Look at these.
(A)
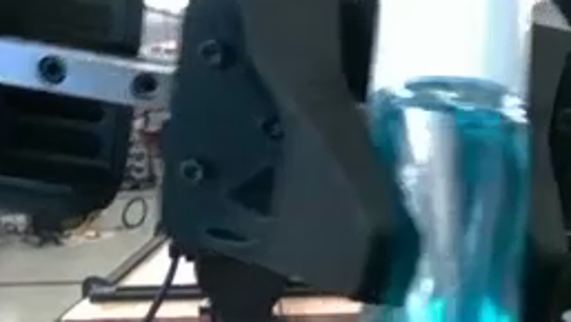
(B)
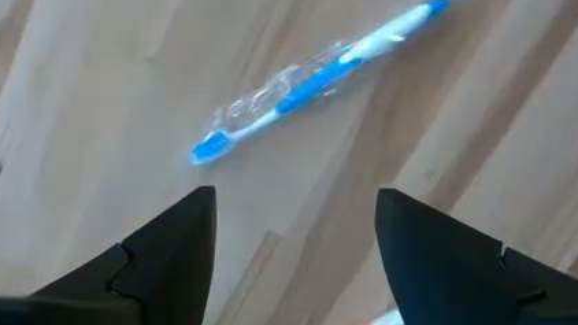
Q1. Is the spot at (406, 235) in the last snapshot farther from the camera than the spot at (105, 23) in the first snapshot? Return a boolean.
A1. False

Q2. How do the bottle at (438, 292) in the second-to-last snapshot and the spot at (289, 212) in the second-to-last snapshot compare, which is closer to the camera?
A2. The bottle at (438, 292) in the second-to-last snapshot

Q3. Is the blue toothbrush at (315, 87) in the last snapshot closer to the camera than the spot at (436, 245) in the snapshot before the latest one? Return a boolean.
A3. False

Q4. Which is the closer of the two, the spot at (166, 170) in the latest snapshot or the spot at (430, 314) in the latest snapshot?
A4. The spot at (430, 314) in the latest snapshot

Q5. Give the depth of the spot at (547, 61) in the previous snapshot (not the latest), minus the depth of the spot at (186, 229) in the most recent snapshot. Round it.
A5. 3 in

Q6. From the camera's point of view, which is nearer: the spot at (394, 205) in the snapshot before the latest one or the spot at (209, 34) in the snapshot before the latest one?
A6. The spot at (394, 205) in the snapshot before the latest one

